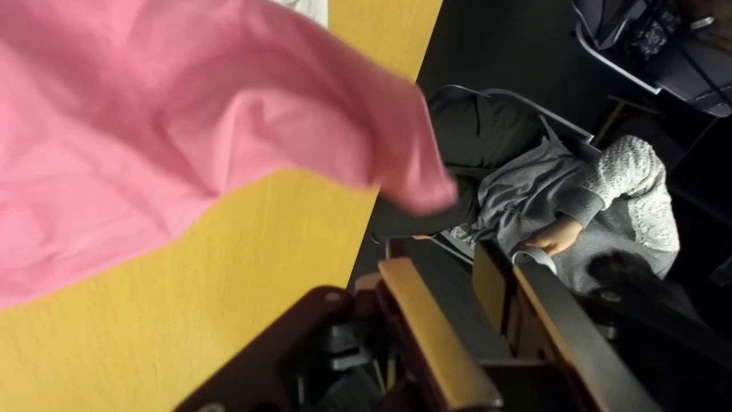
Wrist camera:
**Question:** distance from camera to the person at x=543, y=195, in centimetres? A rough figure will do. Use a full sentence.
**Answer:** Looking through the camera, the person at x=543, y=195 is about 107 centimetres away.

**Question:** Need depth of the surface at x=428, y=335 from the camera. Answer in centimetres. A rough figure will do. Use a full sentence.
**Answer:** Along the camera's viewing axis, the surface at x=428, y=335 is 9 centimetres out.

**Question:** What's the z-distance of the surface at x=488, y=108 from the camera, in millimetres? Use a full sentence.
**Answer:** The z-distance from the camera to the surface at x=488, y=108 is 1026 millimetres.

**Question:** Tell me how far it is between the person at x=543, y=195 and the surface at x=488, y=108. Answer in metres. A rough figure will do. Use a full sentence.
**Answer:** Measured point to point, the person at x=543, y=195 and the surface at x=488, y=108 are 0.26 metres apart.

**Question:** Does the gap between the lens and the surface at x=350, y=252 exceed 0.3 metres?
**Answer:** yep

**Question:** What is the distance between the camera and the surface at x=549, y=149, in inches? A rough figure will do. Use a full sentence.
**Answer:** The camera sees the surface at x=549, y=149 at a depth of 43 inches.

